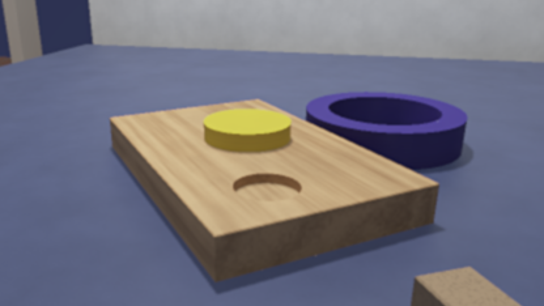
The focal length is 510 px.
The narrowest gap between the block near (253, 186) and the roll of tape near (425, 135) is 0.5 cm.
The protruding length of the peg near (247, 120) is 1.1 cm.
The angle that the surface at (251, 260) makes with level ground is 90 degrees.
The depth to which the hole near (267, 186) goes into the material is 0.6 cm.
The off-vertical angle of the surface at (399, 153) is 0 degrees.
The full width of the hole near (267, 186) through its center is 3.3 cm.
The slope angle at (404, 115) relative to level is 90 degrees.
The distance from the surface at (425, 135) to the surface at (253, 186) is 12.2 cm.
